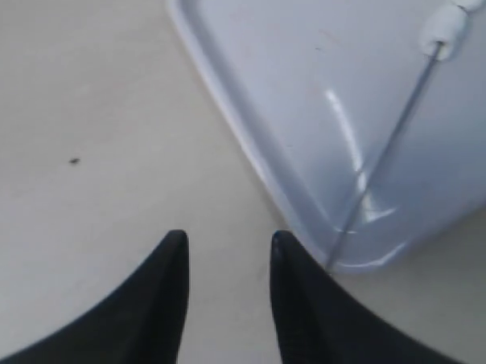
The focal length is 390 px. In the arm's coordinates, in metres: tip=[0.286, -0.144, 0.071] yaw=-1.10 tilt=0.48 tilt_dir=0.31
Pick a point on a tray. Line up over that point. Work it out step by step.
Tray: at (310, 63)
Going straight down, the gripper lands at: (216, 235)
Error right in the image ≈ 0.051 m
Error up in the image ≈ 0.093 m
Image right, in the arm's axes = (cos(yaw), sin(yaw)) = (cos(-1.10), sin(-1.10)) = (0.454, -0.891)
Image up, in the arm's axes = (-sin(yaw), cos(yaw)) = (0.891, 0.454)
Move = error right * image right + error up * image up = 0.051 * (0.454, -0.891) + 0.093 * (0.891, 0.454) = (0.106, -0.003) m
Goal = tip + move = (0.286, -0.144) + (0.106, -0.003) = (0.392, -0.147) m
Distance to move = sqrt(0.106^2 + (-0.003)^2) = 0.106 m
Lined up to begin with (within 0.02 m)? 0.106 >= 0.02, so no
